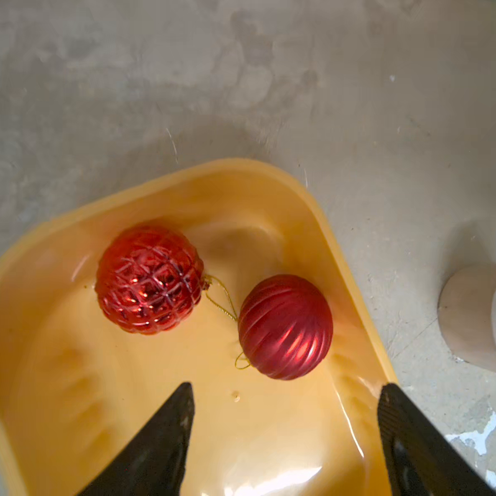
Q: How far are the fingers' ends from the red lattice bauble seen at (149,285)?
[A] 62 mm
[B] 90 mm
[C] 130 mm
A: [B] 90 mm
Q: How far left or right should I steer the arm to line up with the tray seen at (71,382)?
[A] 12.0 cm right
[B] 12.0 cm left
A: [B] 12.0 cm left
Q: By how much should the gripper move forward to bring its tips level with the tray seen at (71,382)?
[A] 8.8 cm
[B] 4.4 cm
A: [B] 4.4 cm
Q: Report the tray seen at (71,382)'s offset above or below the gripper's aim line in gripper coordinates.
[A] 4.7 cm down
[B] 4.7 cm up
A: [A] 4.7 cm down
